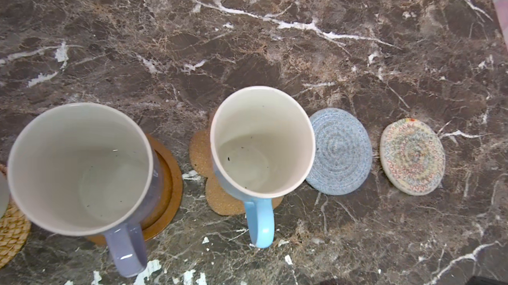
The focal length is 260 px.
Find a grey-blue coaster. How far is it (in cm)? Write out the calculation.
Pixel: (341, 151)
Edge pixels: (337, 195), (343, 110)
Size in pixels = sqrt((343 - 337)**2 + (195 - 110)**2) = 85 px
Real size ~ 10.7 cm
Depth = focal length * real size / size in pixels = 260 * 10.7 / 85 = 32.7 cm
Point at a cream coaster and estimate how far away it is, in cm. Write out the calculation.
Pixel: (412, 160)
Edge pixels: (394, 122), (430, 192)
Size in pixels = sqrt((430 - 394)**2 + (192 - 122)**2) = 79 px
Real size ~ 10.4 cm
Depth = focal length * real size / size in pixels = 260 * 10.4 / 79 = 34.2 cm
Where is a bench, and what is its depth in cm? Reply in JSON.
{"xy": [318, 28], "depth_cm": 36.6}
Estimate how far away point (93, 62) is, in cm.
28.1
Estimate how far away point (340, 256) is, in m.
0.32
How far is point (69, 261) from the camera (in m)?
0.25
